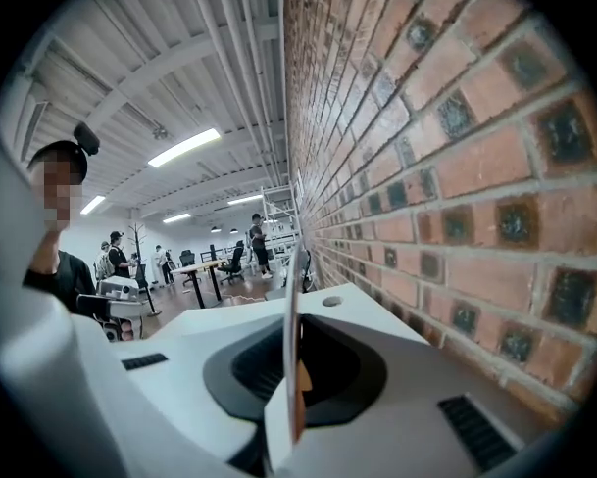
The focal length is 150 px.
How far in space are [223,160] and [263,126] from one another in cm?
175.4

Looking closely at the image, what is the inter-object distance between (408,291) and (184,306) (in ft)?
11.574

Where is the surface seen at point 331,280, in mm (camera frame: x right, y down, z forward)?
(220, 276, 946)

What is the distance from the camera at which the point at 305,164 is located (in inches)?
41.87

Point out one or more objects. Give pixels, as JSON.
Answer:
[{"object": "card stand", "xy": [293, 312]}]

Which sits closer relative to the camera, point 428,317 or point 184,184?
point 428,317

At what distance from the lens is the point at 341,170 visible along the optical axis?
17.60 inches

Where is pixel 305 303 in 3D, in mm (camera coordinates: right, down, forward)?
(19, 181, 398)

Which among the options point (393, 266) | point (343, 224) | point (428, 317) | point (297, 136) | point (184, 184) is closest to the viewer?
point (428, 317)

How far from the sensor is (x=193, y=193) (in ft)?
12.327

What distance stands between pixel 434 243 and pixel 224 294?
349.6 centimetres

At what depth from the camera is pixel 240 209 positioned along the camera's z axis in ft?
14.671

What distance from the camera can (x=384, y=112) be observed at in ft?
0.614

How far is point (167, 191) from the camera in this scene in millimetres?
3467

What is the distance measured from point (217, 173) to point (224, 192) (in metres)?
0.811

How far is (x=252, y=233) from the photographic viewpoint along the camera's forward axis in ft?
11.811

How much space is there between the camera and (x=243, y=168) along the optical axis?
370.4cm

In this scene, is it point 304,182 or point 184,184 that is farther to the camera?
point 184,184
